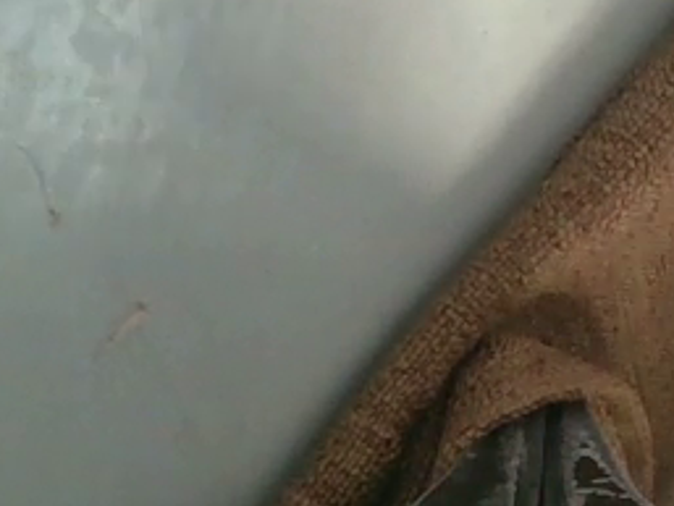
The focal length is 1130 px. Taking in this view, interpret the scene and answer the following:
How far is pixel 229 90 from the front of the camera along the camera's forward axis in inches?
3.69

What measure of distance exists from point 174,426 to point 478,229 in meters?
0.044

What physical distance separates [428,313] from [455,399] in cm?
1.1

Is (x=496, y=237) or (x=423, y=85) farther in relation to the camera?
(x=496, y=237)

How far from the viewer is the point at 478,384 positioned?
129 mm

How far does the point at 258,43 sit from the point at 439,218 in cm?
3.8

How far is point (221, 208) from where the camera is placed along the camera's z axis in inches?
3.88

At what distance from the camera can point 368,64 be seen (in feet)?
0.345

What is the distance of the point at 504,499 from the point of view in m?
0.100

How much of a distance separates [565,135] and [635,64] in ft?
0.053

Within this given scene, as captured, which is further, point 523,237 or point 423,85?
point 523,237

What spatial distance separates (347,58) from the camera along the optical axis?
0.335 ft

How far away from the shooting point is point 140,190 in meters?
0.091

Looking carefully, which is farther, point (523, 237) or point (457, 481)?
point (523, 237)

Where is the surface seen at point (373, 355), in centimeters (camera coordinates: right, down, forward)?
(0.4, 1.1, 12.7)

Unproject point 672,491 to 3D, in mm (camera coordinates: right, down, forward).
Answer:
(59, 42, 191)

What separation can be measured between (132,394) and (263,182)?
0.070ft

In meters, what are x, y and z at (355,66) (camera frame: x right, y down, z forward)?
(0.002, -0.017, 0.103)

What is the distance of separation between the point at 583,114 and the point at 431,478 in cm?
4.9

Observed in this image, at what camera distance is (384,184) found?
115mm

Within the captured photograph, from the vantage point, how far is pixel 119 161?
8.8cm
